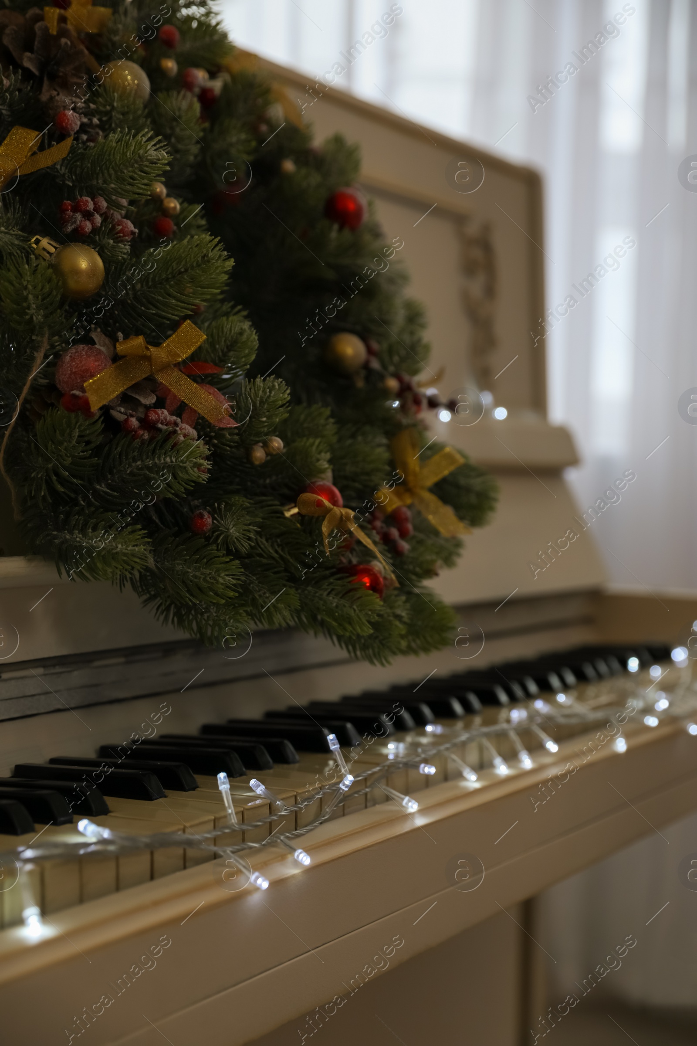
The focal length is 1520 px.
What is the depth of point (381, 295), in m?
0.999
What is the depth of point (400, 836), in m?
0.805
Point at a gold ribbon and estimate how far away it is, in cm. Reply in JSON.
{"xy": [161, 370], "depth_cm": 78.9}
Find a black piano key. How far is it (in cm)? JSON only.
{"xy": [99, 778], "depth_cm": 76.4}
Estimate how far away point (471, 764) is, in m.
0.937
